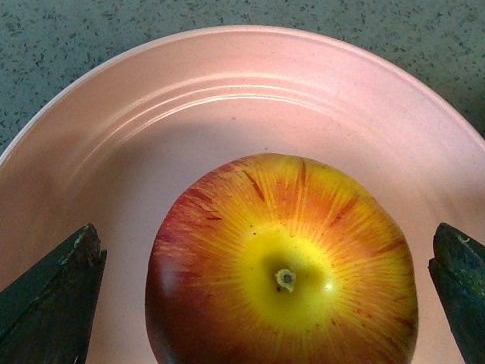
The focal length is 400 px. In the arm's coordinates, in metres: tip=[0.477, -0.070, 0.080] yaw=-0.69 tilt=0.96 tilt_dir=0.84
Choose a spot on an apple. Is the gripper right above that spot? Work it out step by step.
Apple: pixel (280, 277)
Where the gripper would land: (258, 229)
Offset right in the image ~ 0.004 m
Offset up in the image ~ -0.012 m
Image right, in the arm's axes = (cos(yaw), sin(yaw)) = (cos(-0.69), sin(-0.69)) = (0.771, -0.637)
Image up, in the arm's axes = (-sin(yaw), cos(yaw)) = (0.637, 0.771)
Move = offset right * image right + offset up * image up = 0.004 * (0.771, -0.637) + (-0.012) * (0.637, 0.771) = (-0.005, -0.012) m
Goal = tip + move = (0.477, -0.070) + (-0.005, -0.012) = (0.472, -0.082) m
Length of the move = sqrt((-0.005)**2 + (-0.012)**2) = 0.013 m
Lined up (within 0.02 m)? 0.013 < 0.02, so yes
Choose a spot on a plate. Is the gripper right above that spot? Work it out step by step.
Plate: pixel (189, 102)
Where the gripper would land: (258, 229)
Offset right in the image ~ -0.020 m
Offset up in the image ~ 0.064 m
Image right, in the arm's axes = (cos(yaw), sin(yaw)) = (cos(-0.69), sin(-0.69)) = (0.771, -0.637)
Image up, in the arm's axes = (-sin(yaw), cos(yaw)) = (0.637, 0.771)
Move = offset right * image right + offset up * image up = -0.020 * (0.771, -0.637) + 0.064 * (0.637, 0.771) = (0.025, 0.062) m
Goal = tip + move = (0.477, -0.070) + (0.025, 0.062) = (0.502, -0.008) m
Length of the move = sqrt(0.025**2 + 0.062**2) = 0.067 m
Lined up (within 0.02 m)? 0.067 >= 0.02, so no
